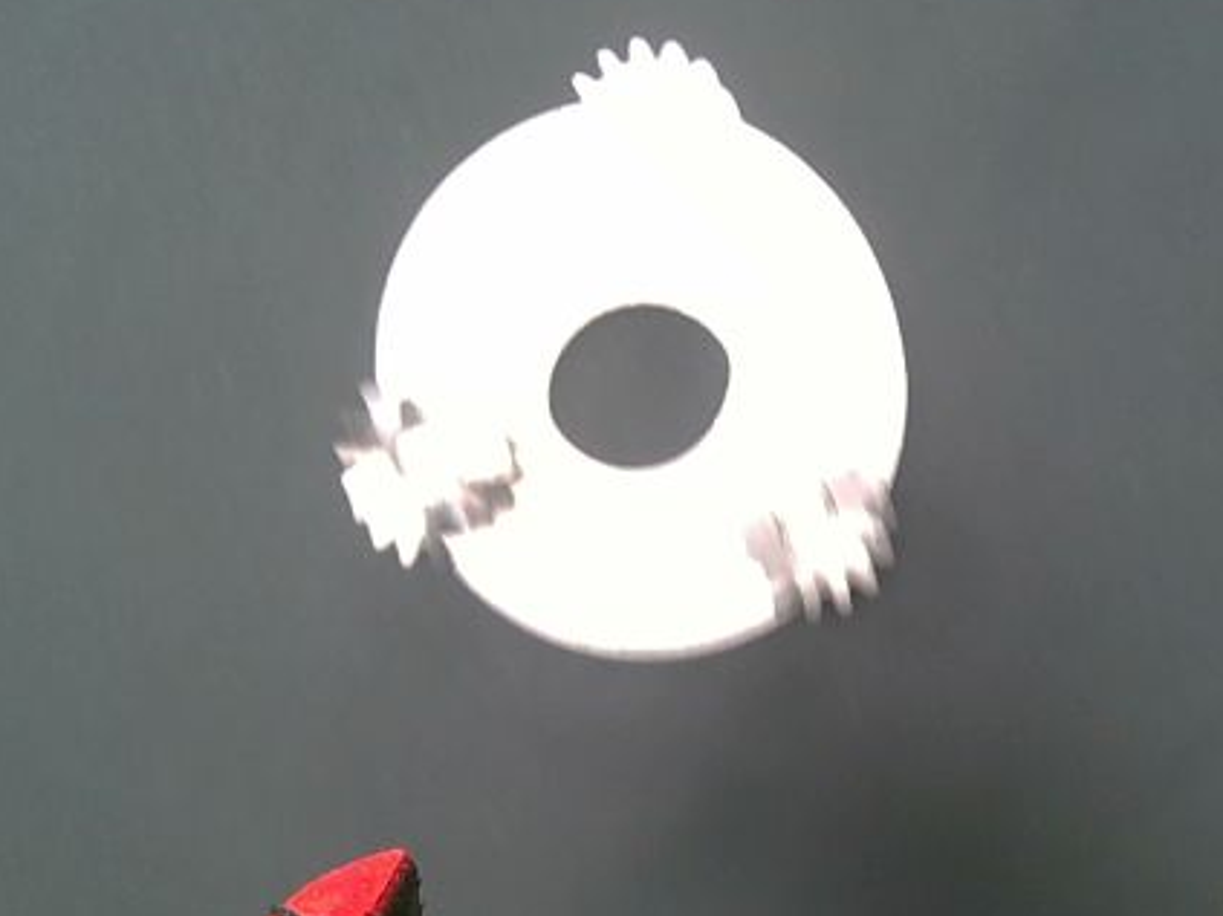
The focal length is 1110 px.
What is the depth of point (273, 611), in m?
0.313
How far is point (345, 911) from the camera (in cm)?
8.4
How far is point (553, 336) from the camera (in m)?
0.298
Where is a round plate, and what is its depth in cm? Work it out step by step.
Pixel: (640, 394)
Opposite edges: (455, 558), (827, 186)
Size in pixels = sqrt((827 - 455)^2 + (558 - 186)^2) = 526 px
Actual size: about 14.2 cm
Depth = focal length * actual size / size in pixels = 1110 * 14.2 / 526 = 30.0 cm
